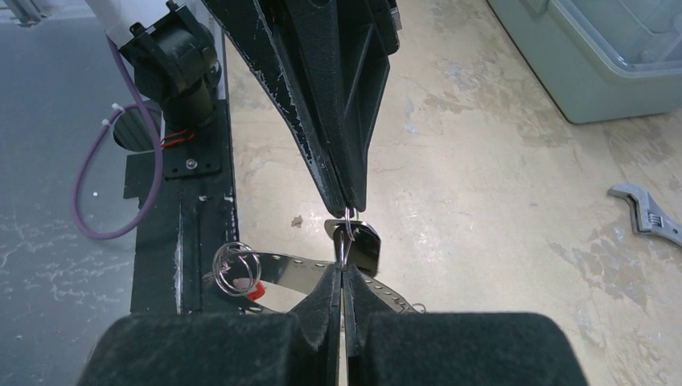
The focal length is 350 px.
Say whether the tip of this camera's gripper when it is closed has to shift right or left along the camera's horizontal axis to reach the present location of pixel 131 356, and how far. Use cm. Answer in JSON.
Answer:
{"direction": "left", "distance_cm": 1.8}

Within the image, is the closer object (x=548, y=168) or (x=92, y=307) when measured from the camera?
(x=92, y=307)

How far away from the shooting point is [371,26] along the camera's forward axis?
0.149m

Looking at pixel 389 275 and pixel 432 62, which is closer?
pixel 389 275

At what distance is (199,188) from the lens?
0.432 metres

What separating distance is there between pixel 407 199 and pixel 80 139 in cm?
43.5

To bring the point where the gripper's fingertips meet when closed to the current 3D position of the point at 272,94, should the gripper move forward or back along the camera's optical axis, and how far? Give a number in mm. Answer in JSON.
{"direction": "back", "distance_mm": 21}

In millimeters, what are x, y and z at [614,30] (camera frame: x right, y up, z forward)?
(326, 204, 420)

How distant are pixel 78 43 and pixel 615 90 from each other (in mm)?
788

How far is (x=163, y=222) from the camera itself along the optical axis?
0.405 m

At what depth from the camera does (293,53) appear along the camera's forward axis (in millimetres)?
123

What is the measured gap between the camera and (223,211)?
420mm

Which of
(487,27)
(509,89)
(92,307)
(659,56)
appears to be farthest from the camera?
(487,27)

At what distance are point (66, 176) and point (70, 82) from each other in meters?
0.173

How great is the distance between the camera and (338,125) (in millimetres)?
127

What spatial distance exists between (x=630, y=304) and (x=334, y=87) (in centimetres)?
44.8

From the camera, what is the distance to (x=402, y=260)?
40.2 cm

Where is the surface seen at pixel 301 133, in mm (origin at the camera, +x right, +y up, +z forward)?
(-17, 24, 131)

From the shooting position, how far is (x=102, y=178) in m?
0.429

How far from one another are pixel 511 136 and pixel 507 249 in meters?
0.181

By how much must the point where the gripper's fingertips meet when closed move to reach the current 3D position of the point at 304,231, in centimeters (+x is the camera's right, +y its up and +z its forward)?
(-4.9, -1.4, 26.7)

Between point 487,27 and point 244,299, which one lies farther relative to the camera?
point 487,27

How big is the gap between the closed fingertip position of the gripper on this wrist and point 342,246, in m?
0.007

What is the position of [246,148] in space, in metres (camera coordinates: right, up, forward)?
(-0.136, 0.067, 0.471)

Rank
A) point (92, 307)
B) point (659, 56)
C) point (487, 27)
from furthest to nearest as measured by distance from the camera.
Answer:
point (487, 27) > point (659, 56) > point (92, 307)

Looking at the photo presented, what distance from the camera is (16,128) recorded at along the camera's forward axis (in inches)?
18.10

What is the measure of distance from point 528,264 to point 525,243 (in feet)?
0.087
